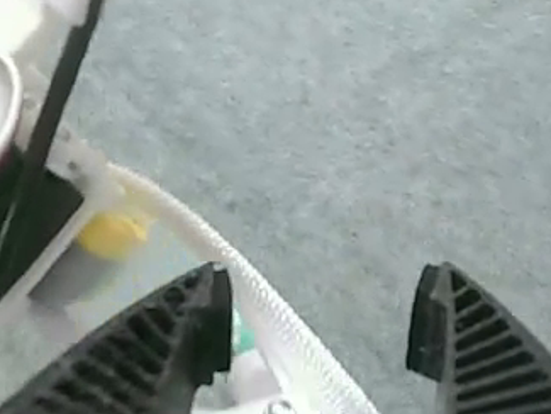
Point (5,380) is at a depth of 362 mm.
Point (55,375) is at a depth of 103 mm.
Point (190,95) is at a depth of 452 mm.
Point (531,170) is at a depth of 428 mm.
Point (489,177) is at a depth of 425 mm.
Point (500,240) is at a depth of 403 mm.
